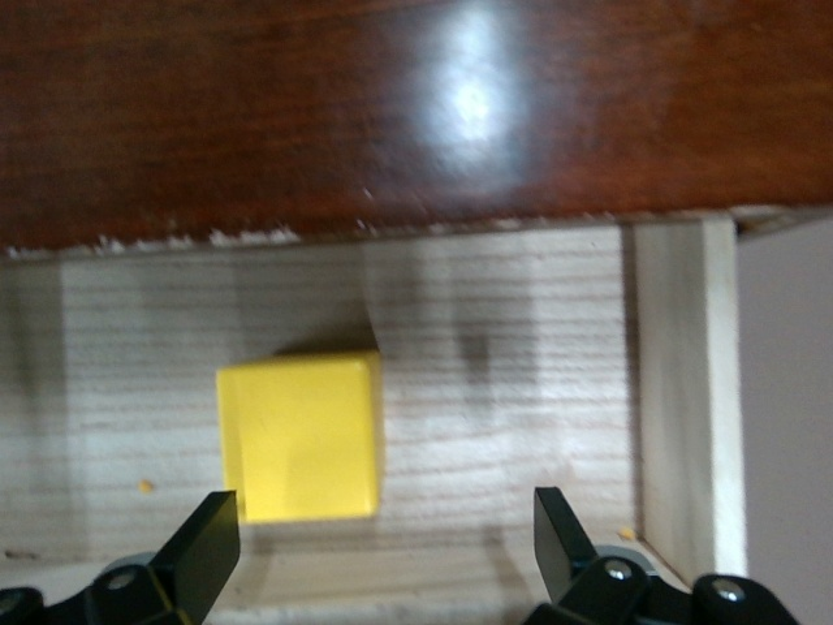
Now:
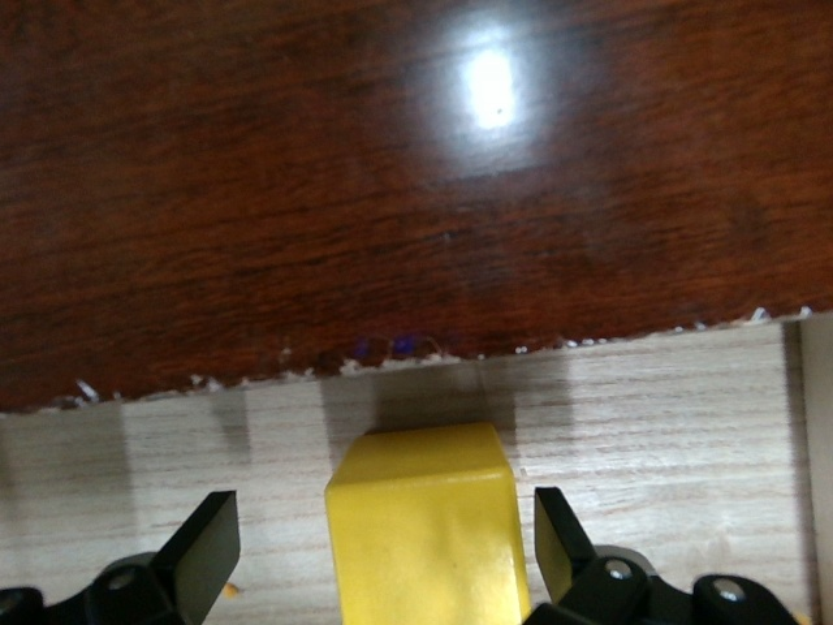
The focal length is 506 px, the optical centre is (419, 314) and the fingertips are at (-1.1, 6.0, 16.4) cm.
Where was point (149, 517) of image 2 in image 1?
[79, 416]
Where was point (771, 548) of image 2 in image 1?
[606, 472]
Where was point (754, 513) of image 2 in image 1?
[594, 442]
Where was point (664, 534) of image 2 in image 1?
[519, 456]
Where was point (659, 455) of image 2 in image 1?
[517, 387]
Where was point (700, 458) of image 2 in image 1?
[552, 392]
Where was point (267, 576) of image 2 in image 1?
[180, 476]
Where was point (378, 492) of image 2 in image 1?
[260, 376]
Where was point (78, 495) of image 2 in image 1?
[17, 395]
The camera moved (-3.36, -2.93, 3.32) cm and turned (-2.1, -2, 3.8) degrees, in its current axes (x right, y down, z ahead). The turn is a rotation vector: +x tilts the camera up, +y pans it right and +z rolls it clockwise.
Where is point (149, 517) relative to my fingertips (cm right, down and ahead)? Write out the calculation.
Same point in image 1: (79, 416)
Lens distortion: small
Without the rotation = (79, 416) rotated by (2.1, 2, -3.8) degrees = (113, 416)
Shift in y = 416 - 517 = -101 px
Pixels from centre = 416 - 314 = 102 px
Depth = (focal length × move down - pixels from centre × move ahead) / shift = (506 × (-2.93) - 102 × 3.32) / (-101) = (-1482.58 - 338.64) / (-101) = -1821.22 / (-101) = 18.0 cm
Right of the camera ≈ -9.8 cm
Down from the camera ≈ 7.3 cm
From the fingertips = (right, down, depth) - fingertips = (-9.8, 7.3, 18.0) - (-1.1, 6.0, 16.4) = (-8.7, 1.3, 1.6) cm
Is that point where the fingertips would close? no
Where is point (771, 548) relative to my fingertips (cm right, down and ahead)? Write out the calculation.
Same point in image 1: (606, 472)
Lens distortion: small
Without the rotation = (606, 472) rotated by (2.1, 2, -3.8) degrees = (634, 441)
Shift in x = 634 - 771 = -137 px
Pixels from centre = 634 - 419 = 215 px
Depth = (focal length × move right - pixels from centre × move ahead) / shift = (506 × (-3.36) - 215 × 3.32) / (-137) = (-1700.16 - 713.8) / (-137) = -2413.96 / (-137) = 17.6 cm
Right of the camera ≈ 12.4 cm
Down from the camera ≈ 8.3 cm
From the fingertips = (right, down, depth) - fingertips = (12.4, 8.3, 17.6) - (-1.1, 6.0, 16.4) = (13.5, 2.3, 1.2) cm
Is that point where the fingertips would close? no
